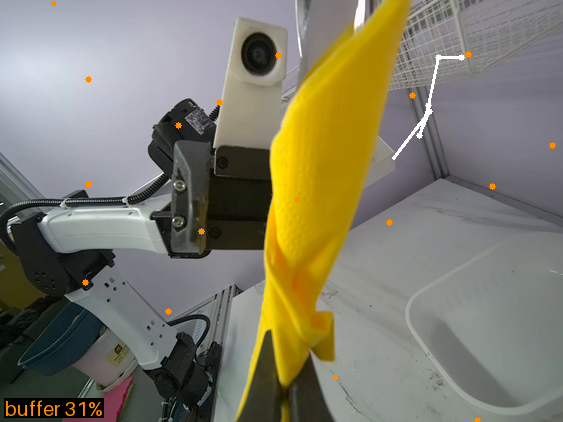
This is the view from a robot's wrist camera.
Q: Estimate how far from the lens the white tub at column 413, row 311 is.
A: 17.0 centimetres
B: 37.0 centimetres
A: B
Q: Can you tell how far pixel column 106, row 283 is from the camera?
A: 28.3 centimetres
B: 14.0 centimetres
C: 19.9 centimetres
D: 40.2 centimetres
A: D
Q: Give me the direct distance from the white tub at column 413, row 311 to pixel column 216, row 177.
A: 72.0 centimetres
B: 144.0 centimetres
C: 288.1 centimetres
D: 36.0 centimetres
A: D
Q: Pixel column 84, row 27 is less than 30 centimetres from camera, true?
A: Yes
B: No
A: B
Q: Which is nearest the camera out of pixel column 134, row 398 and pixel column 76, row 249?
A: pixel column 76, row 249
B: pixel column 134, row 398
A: A
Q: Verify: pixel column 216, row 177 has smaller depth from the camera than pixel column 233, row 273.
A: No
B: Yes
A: B
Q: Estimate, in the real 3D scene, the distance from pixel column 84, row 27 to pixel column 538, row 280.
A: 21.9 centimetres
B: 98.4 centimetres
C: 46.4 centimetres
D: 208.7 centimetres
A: B
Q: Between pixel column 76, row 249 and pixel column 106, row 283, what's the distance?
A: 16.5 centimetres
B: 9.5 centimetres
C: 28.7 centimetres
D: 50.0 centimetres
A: B
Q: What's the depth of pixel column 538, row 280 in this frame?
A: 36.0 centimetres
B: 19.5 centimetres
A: A
